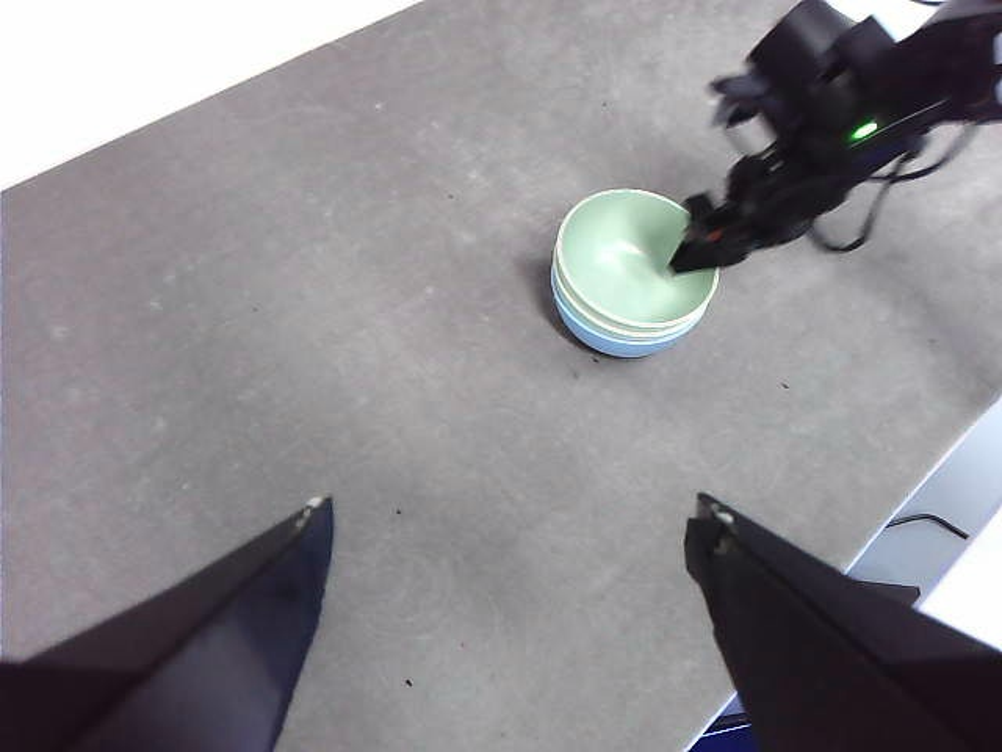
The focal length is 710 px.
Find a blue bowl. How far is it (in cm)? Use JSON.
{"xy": [600, 340], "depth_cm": 61.8}
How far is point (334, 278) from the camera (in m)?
0.680
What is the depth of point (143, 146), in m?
0.762
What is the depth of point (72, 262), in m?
0.675
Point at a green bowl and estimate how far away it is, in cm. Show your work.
Location: (620, 235)
Edge pixels: (595, 194), (667, 327)
Size in the image = sqrt((667 - 595)**2 + (327 - 194)**2) = 151 px
Actual size ~ 14.2 cm
Distance from the camera = focal length * actual size / size in the image = 710 * 14.2 / 151 = 66.8 cm
